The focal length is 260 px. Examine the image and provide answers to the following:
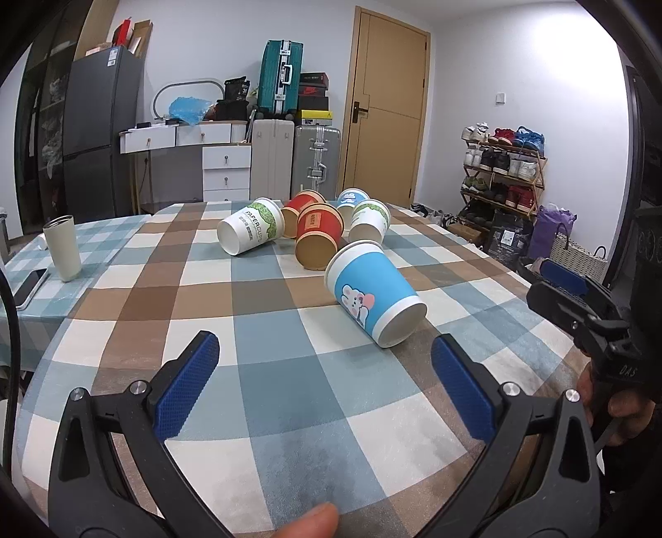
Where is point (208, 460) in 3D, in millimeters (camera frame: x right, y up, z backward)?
(-77, -130, -117)

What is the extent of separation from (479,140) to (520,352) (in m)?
2.156

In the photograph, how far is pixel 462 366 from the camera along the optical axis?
0.079 meters

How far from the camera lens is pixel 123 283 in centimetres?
29.0

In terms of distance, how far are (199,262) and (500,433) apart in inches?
15.64

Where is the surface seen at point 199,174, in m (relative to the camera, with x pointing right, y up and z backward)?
(-1.120, 0.797, -1.978)

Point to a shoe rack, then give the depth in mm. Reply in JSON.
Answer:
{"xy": [501, 170], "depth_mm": 1563}

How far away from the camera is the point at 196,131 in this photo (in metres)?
1.467

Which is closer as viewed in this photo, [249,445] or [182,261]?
[249,445]

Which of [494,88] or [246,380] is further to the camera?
[494,88]

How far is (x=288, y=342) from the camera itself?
0.233 m

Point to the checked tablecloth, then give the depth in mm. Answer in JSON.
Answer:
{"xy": [290, 373], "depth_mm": 201}

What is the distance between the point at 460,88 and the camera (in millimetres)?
2084

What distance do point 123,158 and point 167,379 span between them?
2.411m

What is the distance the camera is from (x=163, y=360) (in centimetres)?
18.8

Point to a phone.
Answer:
(29,286)

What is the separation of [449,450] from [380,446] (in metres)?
0.055

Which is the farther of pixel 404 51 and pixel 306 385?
pixel 404 51

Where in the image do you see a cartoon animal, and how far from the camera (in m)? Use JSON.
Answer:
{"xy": [354, 301], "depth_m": 0.243}

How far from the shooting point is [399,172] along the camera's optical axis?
271.4 centimetres

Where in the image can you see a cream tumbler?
(62, 248)

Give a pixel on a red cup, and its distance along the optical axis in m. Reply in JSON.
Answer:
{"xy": [319, 236], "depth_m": 0.343}

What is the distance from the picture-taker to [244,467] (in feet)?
0.389
